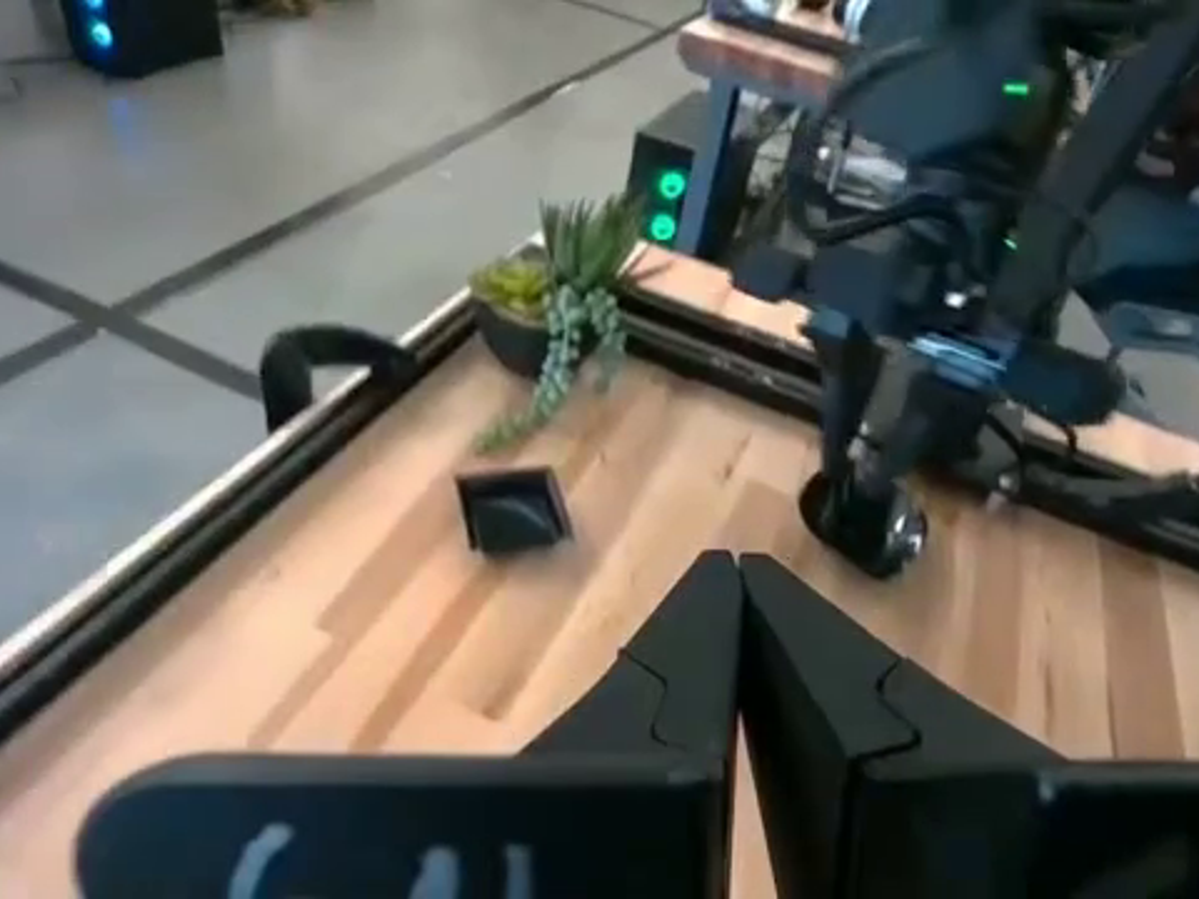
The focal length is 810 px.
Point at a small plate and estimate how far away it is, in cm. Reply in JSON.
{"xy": [520, 508], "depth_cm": 49.6}
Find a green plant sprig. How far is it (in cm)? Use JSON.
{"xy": [568, 275], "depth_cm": 57.2}
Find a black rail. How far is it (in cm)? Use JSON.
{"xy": [243, 510], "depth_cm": 45.7}
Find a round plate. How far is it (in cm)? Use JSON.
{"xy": [870, 520], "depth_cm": 51.4}
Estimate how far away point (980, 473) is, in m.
0.603
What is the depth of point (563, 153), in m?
3.157
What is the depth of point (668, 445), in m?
0.585
